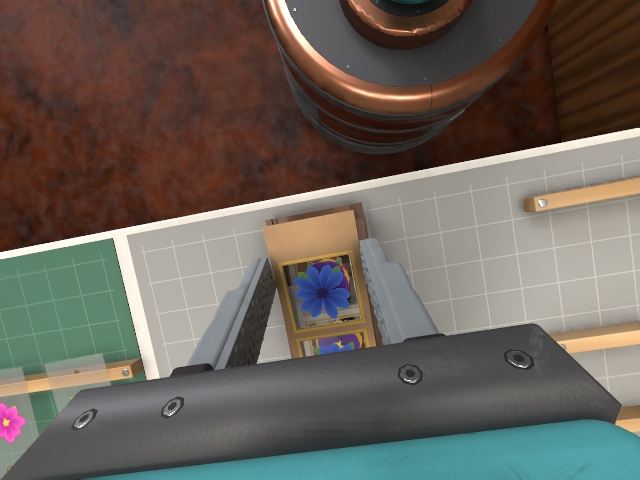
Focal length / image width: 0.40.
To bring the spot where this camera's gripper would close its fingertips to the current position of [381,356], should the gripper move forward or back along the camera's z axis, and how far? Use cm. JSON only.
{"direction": "back", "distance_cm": 9.2}

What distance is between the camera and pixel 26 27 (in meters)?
1.019

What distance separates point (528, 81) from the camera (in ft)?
3.012

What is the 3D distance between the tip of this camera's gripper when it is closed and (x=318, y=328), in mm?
40

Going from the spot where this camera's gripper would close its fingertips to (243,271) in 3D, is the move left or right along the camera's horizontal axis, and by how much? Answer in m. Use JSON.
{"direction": "left", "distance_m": 0.057}

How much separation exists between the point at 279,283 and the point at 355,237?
5.0 centimetres

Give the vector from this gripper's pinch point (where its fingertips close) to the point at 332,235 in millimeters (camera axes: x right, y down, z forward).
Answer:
(9, -16, -4)

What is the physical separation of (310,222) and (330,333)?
0.220 feet

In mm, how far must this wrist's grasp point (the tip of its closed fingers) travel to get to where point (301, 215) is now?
48

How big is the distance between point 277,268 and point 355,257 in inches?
1.73

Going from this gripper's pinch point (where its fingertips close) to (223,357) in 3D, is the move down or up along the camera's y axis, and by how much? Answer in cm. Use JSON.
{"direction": "down", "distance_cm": 2.4}

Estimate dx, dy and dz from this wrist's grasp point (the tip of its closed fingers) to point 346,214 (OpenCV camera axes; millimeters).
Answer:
(16, -27, -6)

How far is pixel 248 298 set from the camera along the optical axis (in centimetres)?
11.6

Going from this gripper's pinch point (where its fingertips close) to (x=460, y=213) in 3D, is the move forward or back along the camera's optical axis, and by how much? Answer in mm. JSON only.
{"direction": "forward", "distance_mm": 44}

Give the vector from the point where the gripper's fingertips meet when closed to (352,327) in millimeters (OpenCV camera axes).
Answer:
(21, 38, 8)

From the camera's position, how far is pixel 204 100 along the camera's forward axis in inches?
39.21

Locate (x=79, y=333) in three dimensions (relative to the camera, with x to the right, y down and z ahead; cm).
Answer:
(-19.7, 7.6, 22.4)

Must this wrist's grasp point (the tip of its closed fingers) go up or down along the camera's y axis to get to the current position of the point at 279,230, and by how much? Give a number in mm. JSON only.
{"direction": "up", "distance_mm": 19}

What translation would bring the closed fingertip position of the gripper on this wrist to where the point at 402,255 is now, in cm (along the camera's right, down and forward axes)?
(6.3, -0.2, 4.9)

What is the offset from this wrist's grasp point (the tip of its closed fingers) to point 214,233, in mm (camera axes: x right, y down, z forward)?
(-79, -18, 57)
